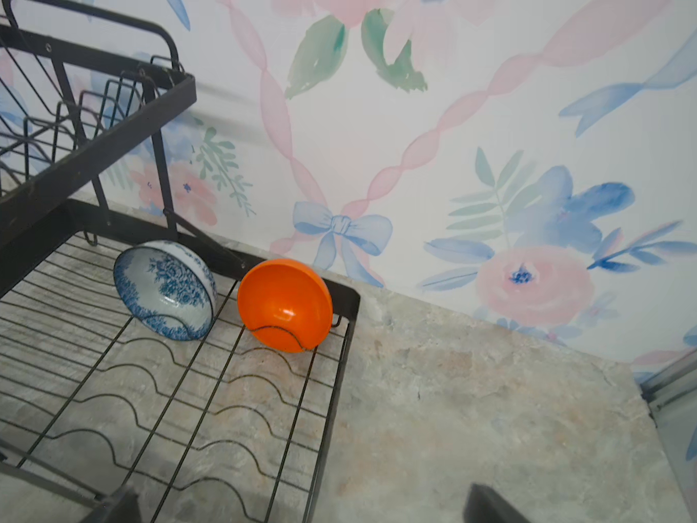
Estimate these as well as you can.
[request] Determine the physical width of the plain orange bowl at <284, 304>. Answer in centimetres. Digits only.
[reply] 11.3
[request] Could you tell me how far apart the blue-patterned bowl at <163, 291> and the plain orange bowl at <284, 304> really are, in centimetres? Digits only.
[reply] 14.9
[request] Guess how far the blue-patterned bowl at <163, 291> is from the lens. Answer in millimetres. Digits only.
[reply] 421
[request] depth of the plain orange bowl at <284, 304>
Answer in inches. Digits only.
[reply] 16.3
